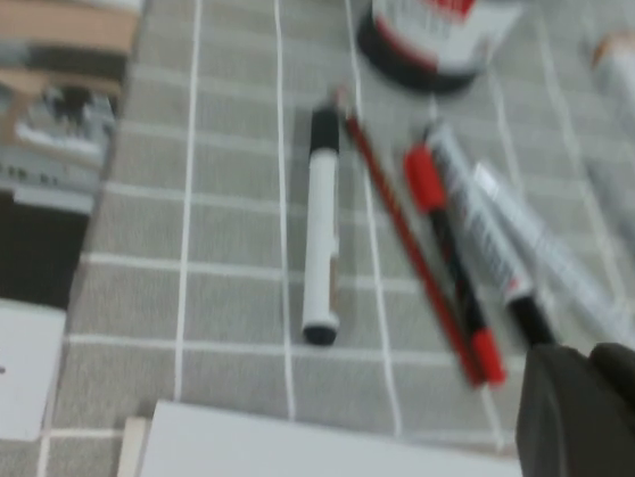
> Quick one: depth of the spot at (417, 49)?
39.5 cm
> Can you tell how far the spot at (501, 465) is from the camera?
30.3 cm
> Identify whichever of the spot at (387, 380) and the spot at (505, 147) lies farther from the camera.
The spot at (505, 147)
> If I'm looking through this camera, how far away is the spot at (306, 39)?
42.1 cm
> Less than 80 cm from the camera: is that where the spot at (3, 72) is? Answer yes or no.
Yes
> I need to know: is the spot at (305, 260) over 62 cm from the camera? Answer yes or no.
No
